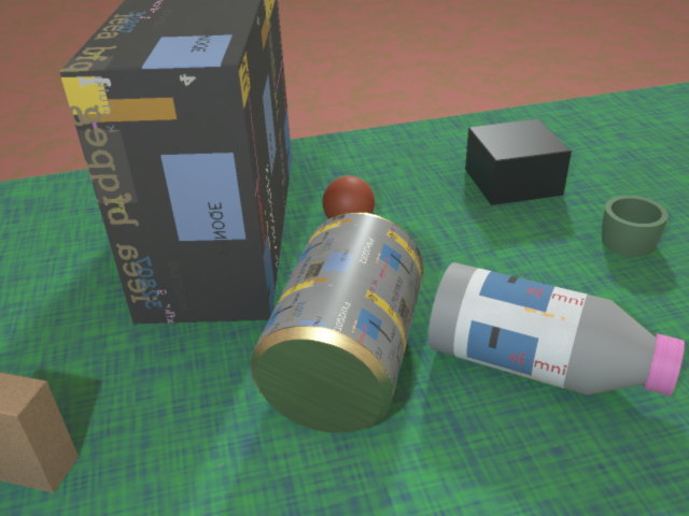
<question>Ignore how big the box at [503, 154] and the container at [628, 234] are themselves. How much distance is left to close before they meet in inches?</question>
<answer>2.0</answer>
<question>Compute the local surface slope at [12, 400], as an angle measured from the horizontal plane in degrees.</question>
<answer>0</answer>
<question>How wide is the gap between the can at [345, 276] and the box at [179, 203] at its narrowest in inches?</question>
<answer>0.8</answer>
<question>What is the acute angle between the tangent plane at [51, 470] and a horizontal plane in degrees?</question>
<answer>90</answer>
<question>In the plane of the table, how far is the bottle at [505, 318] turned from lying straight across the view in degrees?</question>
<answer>25</answer>
